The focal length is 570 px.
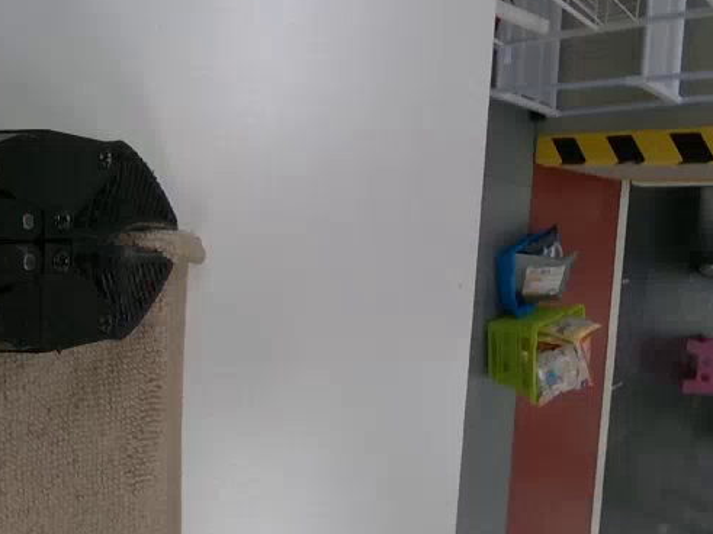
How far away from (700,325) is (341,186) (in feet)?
13.948

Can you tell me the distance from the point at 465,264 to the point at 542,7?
1.694 m

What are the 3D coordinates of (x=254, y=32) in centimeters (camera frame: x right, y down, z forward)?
(-4.0, -9.3, 22.1)

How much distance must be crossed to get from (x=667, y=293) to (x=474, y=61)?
11.128 feet

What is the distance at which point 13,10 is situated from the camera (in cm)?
16.3

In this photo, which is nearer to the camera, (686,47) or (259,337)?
(259,337)

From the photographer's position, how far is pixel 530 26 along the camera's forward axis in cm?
150.3

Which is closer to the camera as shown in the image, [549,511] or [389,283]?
[389,283]

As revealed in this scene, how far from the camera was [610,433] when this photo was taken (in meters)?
2.820

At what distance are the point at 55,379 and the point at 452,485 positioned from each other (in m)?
0.249

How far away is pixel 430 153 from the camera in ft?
0.994

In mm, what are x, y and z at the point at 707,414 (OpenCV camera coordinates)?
(2565, 1075, 4202)

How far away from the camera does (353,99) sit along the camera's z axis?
26.1 cm

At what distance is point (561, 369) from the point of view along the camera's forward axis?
1760 millimetres

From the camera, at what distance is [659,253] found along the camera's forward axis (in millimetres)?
3072

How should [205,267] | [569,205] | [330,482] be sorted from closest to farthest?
[205,267]
[330,482]
[569,205]

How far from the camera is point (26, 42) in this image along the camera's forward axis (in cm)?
16.7
